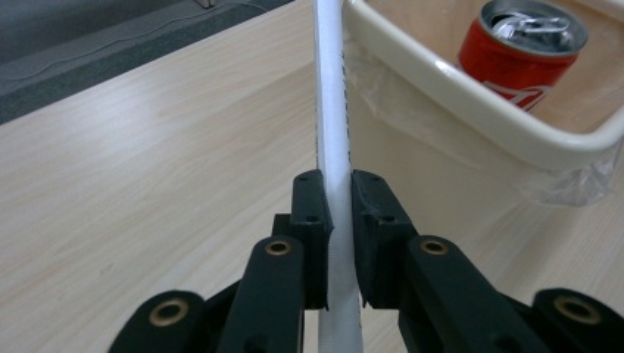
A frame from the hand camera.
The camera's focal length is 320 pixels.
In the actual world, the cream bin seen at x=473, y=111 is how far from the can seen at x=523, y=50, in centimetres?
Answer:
About 4.5cm.
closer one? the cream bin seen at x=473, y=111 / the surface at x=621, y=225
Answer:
The cream bin seen at x=473, y=111.
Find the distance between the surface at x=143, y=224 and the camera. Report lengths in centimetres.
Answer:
About 26.2cm.
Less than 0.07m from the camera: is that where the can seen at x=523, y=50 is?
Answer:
Nope.
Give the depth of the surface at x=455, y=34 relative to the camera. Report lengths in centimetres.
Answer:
About 28.1cm.
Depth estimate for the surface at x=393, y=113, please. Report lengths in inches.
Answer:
About 7.4in.
